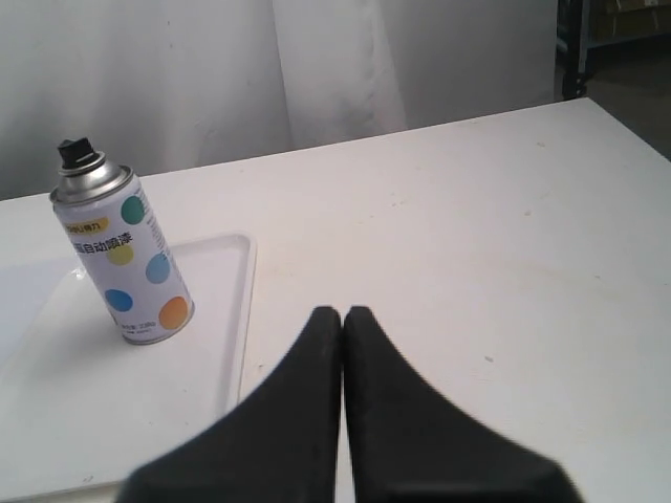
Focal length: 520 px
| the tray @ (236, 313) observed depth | 431 mm. |
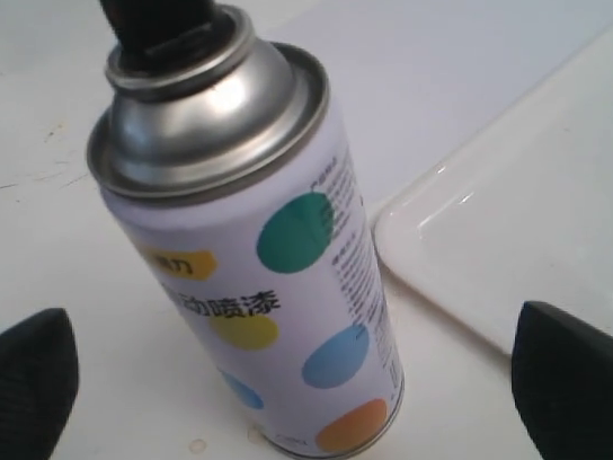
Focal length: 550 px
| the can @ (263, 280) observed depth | 127 mm. |
